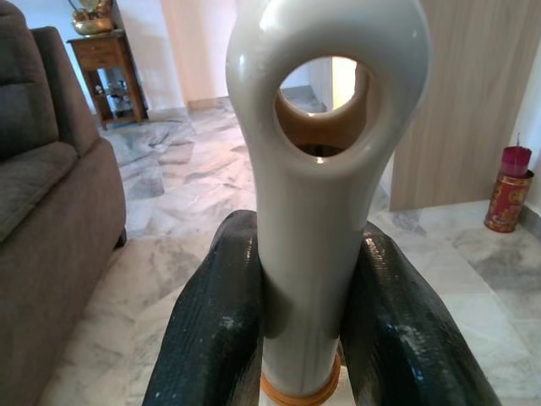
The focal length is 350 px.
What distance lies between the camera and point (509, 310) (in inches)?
38.55

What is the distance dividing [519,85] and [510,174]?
31.3 cm

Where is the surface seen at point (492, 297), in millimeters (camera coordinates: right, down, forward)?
(648, 282, 1020)

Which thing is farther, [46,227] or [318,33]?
[46,227]

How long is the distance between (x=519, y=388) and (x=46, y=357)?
1149 mm

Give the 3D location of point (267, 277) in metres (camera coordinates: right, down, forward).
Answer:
(-0.001, 0.015, 0.068)

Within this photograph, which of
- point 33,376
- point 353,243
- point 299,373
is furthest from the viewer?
point 33,376

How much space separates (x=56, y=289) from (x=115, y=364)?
26.5 centimetres

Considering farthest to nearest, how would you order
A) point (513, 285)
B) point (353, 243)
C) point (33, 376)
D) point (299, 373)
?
point (513, 285)
point (33, 376)
point (299, 373)
point (353, 243)

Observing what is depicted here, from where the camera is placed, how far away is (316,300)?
6.9cm

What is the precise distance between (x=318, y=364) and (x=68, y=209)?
1.03 meters

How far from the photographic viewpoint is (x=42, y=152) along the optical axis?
3.098ft

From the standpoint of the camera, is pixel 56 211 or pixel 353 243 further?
pixel 56 211

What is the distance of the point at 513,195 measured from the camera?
117.1cm

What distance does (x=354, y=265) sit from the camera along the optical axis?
0.07 metres

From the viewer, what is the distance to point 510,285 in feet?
3.45

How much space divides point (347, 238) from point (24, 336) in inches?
40.03

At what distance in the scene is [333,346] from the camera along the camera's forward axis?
85mm

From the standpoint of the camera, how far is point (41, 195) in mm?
876

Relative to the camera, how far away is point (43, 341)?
847mm

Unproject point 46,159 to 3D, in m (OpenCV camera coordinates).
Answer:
(-0.617, -0.117, 0.932)

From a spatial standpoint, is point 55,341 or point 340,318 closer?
point 340,318

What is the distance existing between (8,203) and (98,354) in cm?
48.4
